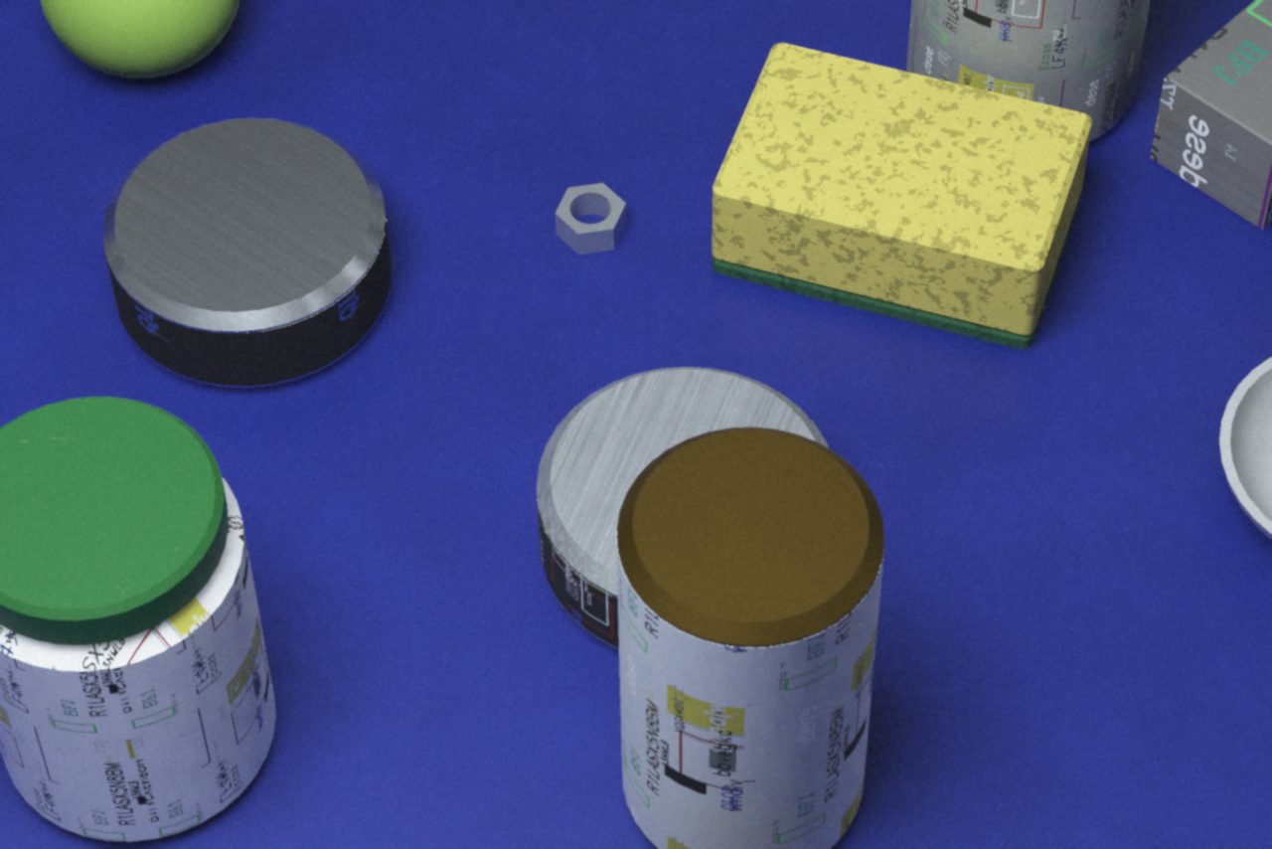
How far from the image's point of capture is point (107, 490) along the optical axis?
0.815 meters

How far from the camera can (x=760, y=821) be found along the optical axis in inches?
33.13

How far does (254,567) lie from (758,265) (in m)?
0.181

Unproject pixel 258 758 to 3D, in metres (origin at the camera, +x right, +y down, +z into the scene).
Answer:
(-0.103, 0.091, 0.883)

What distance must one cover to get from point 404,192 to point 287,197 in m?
0.057

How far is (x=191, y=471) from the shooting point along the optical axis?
0.819 m

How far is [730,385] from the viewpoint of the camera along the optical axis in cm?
92.9

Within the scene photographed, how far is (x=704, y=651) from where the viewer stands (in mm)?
781

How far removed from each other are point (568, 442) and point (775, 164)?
118mm

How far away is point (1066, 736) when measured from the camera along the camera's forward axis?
89.7cm

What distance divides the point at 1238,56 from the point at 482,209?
0.787 feet

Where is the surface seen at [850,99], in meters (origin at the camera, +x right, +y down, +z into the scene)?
(0.066, -0.099, 0.990)

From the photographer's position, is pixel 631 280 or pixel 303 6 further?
pixel 303 6

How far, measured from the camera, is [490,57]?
105.7 cm

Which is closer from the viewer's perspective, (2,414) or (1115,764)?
(1115,764)

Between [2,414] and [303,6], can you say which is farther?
[303,6]

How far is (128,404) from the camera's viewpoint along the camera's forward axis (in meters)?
0.832

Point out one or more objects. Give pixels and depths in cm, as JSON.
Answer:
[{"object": "jar", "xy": [125, 622], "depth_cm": 79.9}]
